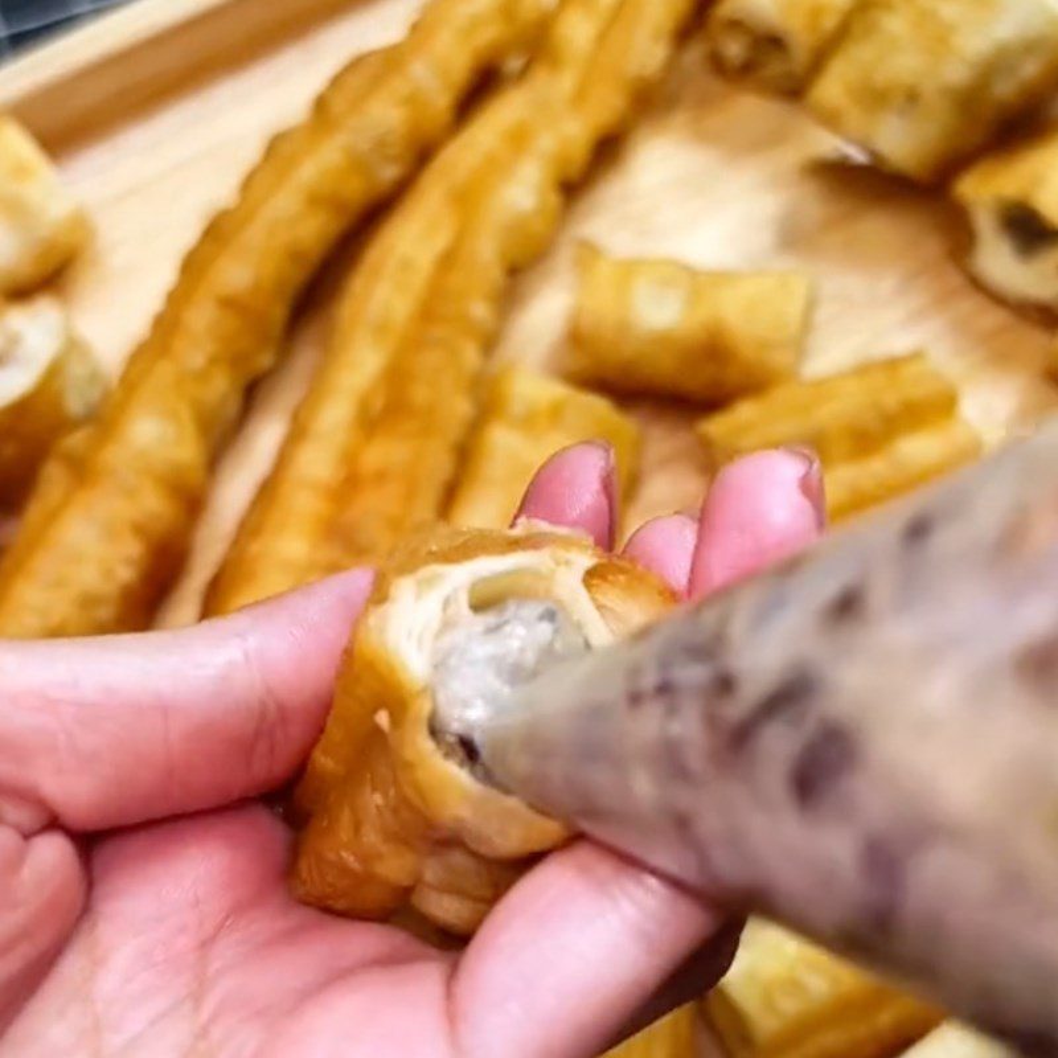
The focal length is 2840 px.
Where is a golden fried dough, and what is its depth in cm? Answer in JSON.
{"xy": [419, 713], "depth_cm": 29.1}
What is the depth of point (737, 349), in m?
0.420
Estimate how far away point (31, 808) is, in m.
0.328
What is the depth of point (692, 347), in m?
0.421
